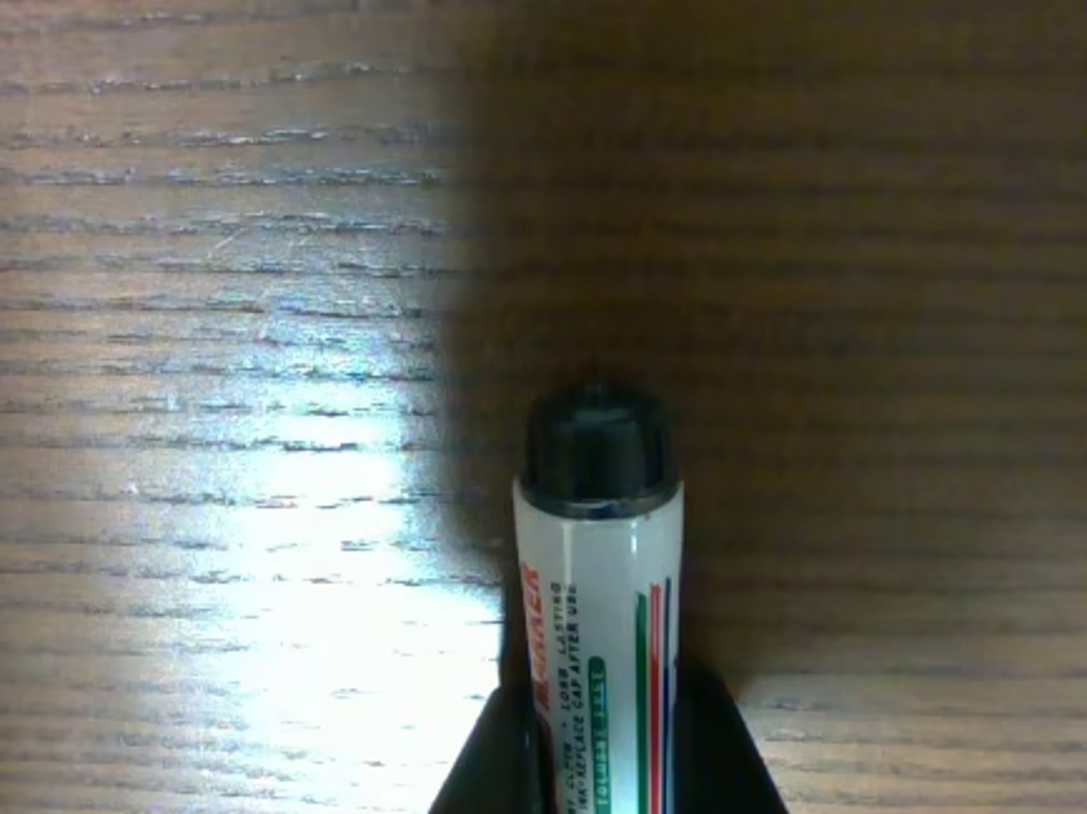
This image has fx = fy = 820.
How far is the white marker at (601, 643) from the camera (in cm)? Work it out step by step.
Real span ≈ 1.4 cm
Endpoints: (529, 643), (677, 643)
Span in the image = 677 − 529 = 148 px
Distance from the camera = focal length × real span ÷ span in the image = 820 × 1.4 ÷ 148 = 7.8 cm
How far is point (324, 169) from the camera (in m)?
0.076
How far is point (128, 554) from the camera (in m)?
0.093
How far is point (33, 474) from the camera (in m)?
0.090
